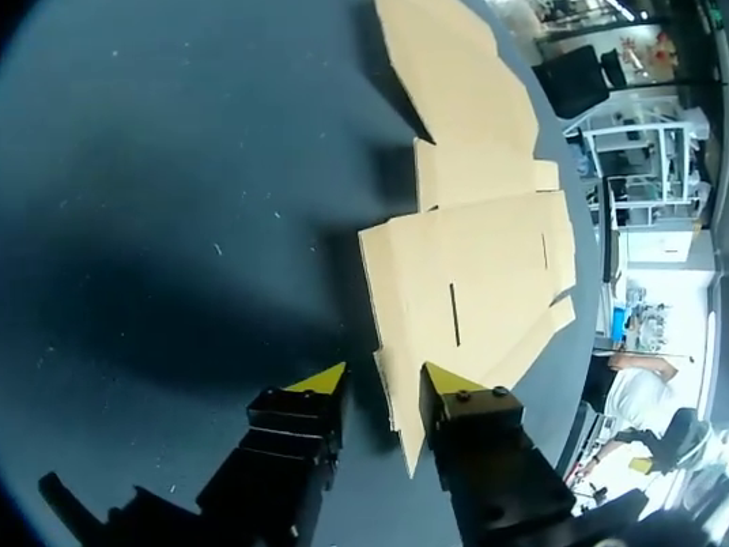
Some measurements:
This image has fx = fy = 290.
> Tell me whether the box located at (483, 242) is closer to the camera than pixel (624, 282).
Yes.
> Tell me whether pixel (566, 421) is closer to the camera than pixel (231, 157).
No.
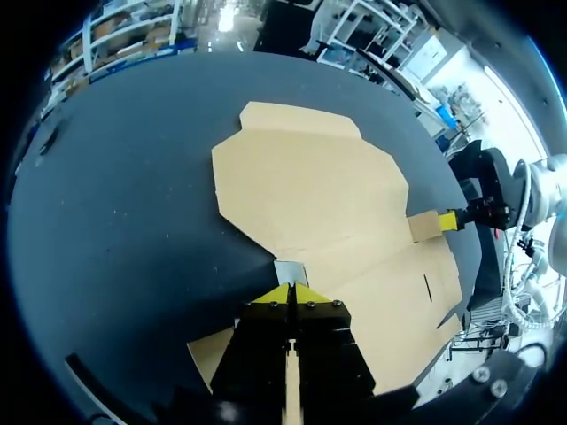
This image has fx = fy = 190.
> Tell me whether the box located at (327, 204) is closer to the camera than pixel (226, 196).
No.
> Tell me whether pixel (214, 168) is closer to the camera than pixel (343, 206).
Yes.
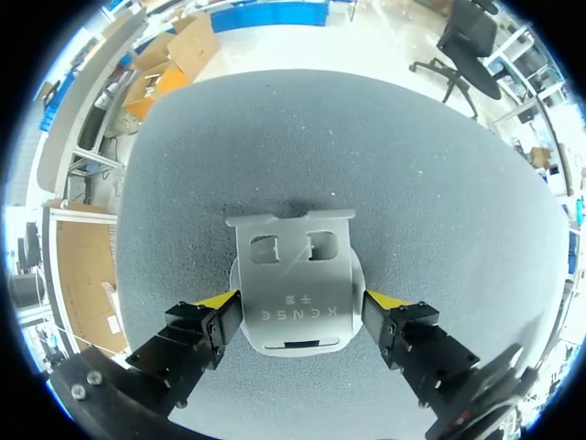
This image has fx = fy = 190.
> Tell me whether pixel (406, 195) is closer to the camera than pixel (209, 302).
No.
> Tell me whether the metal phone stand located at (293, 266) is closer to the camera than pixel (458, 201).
Yes.
